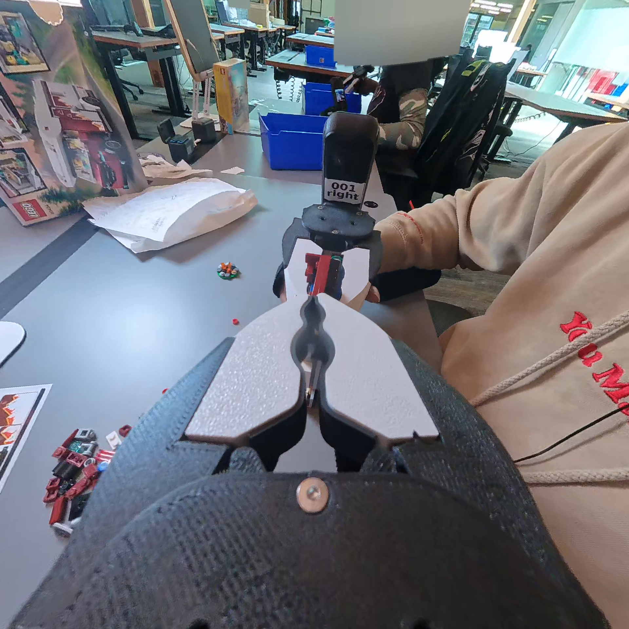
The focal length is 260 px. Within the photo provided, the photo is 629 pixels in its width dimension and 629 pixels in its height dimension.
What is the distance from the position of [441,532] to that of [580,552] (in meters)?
0.22

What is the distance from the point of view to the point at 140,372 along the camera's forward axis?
296mm

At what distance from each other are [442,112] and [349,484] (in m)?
1.41

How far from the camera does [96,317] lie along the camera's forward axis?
13.35 inches

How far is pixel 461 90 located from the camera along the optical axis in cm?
99.4

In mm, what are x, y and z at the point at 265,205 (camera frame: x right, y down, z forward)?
(-108, -242, 585)

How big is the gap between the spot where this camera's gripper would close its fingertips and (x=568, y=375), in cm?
20.9

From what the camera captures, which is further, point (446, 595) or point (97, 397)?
point (97, 397)

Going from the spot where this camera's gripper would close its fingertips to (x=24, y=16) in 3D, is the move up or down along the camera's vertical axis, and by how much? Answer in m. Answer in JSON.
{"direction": "up", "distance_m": 0.380}

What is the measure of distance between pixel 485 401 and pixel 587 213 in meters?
0.18

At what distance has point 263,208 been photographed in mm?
573

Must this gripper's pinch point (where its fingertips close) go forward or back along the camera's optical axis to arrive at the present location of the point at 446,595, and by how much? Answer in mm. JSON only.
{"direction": "back", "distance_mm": 105}

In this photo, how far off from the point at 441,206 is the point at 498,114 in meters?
0.95

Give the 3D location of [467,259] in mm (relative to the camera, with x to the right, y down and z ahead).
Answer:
(234, -84, 404)

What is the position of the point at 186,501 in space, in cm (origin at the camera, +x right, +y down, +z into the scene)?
(-2.3, 3.4, 4.9)

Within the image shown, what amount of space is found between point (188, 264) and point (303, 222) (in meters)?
0.26

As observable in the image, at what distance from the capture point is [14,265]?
15.13 inches

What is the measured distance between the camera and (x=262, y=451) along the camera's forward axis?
2.71 inches

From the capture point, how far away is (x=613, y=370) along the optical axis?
0.588 feet

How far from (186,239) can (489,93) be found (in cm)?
113.9

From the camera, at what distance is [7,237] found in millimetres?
424

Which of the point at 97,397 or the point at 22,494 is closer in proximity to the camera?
the point at 22,494

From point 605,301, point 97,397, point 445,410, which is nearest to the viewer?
point 445,410

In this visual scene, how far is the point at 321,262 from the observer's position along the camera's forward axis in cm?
16.3

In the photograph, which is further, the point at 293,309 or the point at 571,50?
the point at 571,50

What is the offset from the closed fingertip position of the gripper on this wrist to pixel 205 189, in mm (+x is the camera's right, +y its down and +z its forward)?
(-203, -224, 348)

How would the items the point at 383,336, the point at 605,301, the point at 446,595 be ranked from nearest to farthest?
the point at 446,595 < the point at 383,336 < the point at 605,301
